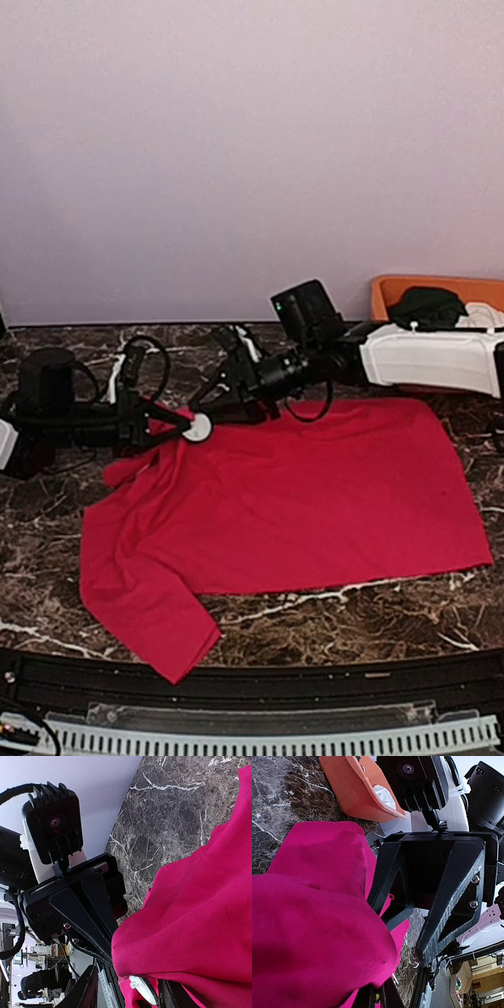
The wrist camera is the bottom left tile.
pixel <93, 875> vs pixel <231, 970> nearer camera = pixel <231, 970>
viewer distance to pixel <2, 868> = 17.2 centimeters
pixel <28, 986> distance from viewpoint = 211.8 centimeters
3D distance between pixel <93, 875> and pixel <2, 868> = 11.6 centimeters
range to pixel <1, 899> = 25.2 centimeters
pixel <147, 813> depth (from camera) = 36.7 centimeters
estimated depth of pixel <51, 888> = 14.1 centimeters
